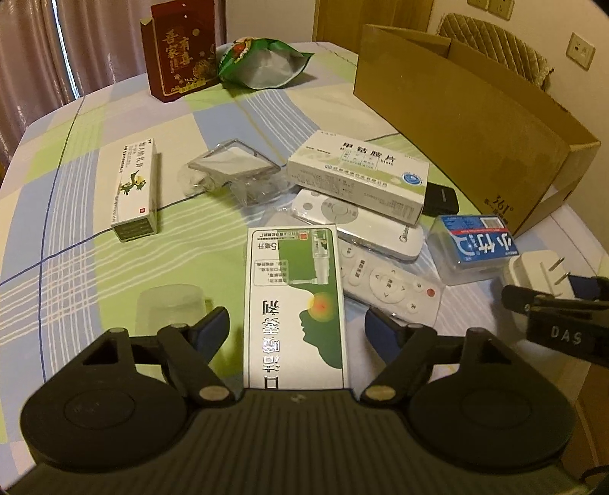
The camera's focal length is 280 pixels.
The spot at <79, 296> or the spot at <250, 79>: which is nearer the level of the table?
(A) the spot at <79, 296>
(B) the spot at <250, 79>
(A) the spot at <79, 296>

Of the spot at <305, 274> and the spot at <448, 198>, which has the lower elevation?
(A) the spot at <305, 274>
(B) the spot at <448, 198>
(B) the spot at <448, 198>

